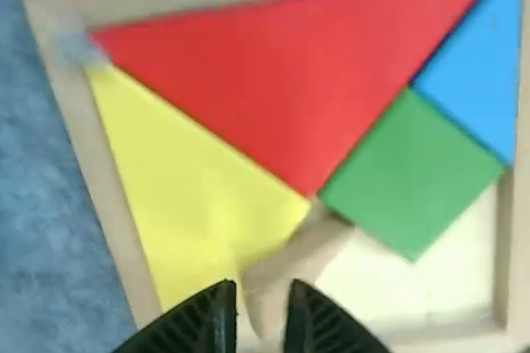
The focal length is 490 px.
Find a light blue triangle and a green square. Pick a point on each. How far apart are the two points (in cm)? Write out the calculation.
Light blue triangle: at (468, 78), depth: about 11.4 cm
Green square: at (416, 170), depth: about 12.3 cm
Gap across the image: about 2.3 cm
Depth gap = 12.3 - 11.4 = 0.9 cm
Distance = sqrt(gap across the image^2 + depth gap^2) = sqrt(2.3^2 + 0.9^2) = 2.5 cm
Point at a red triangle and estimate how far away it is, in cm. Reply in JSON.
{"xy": [289, 76], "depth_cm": 11.5}
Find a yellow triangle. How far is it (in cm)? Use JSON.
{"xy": [209, 211], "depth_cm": 13.3}
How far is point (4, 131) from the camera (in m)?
0.136
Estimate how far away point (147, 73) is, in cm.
11.6
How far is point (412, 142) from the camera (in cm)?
12.0
